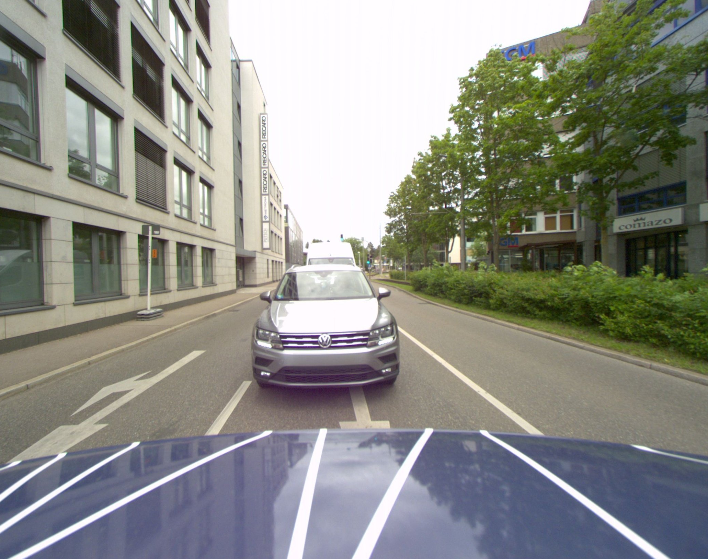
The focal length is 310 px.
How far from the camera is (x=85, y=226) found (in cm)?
735

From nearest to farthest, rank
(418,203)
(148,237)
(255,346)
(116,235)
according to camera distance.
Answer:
1. (255,346)
2. (116,235)
3. (148,237)
4. (418,203)

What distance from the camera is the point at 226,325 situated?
9742 mm

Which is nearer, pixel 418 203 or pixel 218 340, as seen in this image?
pixel 218 340

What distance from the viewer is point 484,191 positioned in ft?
68.8

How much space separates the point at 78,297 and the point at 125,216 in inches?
114

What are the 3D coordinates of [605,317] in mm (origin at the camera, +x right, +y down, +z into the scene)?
(4936, 745, 6786)

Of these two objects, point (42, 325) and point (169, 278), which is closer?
point (42, 325)

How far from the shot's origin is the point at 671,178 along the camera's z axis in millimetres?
15255

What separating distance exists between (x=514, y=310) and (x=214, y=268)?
14.7 metres

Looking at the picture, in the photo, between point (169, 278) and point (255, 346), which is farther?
point (169, 278)

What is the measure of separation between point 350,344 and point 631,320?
6.04 meters

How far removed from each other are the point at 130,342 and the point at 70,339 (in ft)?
4.82

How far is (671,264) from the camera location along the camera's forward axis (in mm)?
18047

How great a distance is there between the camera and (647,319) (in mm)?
6133

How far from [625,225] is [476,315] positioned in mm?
11910

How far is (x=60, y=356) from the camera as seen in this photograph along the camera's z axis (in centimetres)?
578

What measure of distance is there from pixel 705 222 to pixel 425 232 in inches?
857

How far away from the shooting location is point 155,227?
10.7m

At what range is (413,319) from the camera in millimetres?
10690

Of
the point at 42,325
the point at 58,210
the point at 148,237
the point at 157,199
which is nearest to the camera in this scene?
the point at 42,325

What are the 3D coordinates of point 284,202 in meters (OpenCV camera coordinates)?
(-11.17, -11.98, 47.65)

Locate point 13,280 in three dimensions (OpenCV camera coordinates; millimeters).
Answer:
(-6946, 19, 5684)
